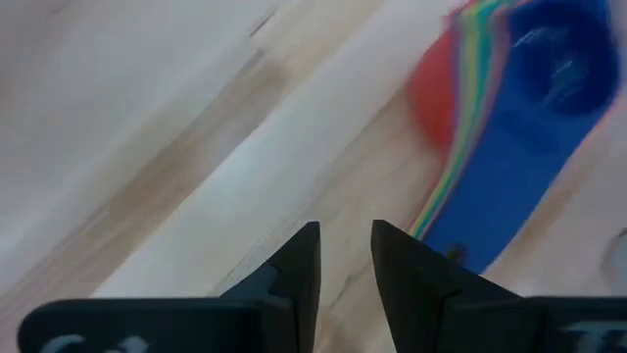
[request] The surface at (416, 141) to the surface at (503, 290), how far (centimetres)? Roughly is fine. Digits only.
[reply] 14
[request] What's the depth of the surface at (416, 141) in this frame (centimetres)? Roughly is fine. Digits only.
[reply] 19
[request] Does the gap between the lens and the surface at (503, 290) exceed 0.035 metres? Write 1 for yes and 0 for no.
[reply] 1
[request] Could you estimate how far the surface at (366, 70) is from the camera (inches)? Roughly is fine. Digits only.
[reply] 7
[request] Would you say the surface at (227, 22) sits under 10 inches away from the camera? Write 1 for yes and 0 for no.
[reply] 1
